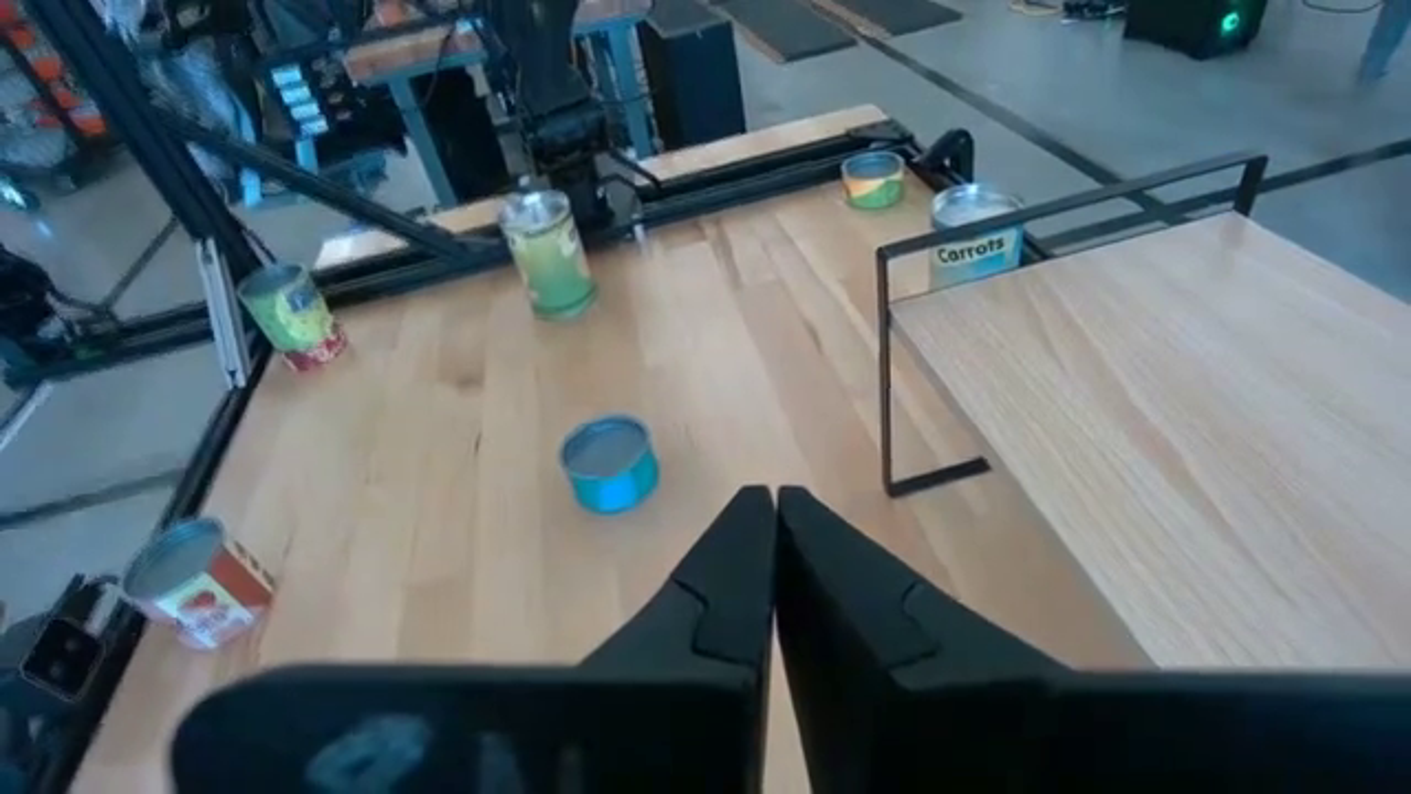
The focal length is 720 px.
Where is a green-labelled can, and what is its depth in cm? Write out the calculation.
Location: (536, 219)
Edges: (527, 192), (568, 316)
Size in the image = √((568 − 527)² + (316 − 192)²) = 131 px
Actual size ≈ 11.9 cm
Depth = focal length × actual size / size in the image = 720 × 11.9 / 131 = 65.4 cm
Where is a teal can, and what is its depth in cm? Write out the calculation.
Location: (605, 455)
Edges: (572, 482), (652, 445)
Size in the image = √((652 − 572)² + (482 − 445)²) = 88 px
Actual size ≈ 5.9 cm
Depth = focal length × actual size / size in the image = 720 × 5.9 / 88 = 48.3 cm
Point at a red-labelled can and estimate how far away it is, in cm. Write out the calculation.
Location: (199, 585)
Edges: (154, 541), (244, 631)
Size in the image = √((244 − 154)² + (631 − 541)²) = 127 px
Actual size ≈ 8.3 cm
Depth = focal length × actual size / size in the image = 720 × 8.3 / 127 = 47.1 cm
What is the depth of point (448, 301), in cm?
75.7
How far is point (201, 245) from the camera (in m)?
0.719
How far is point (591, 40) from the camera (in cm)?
215.8
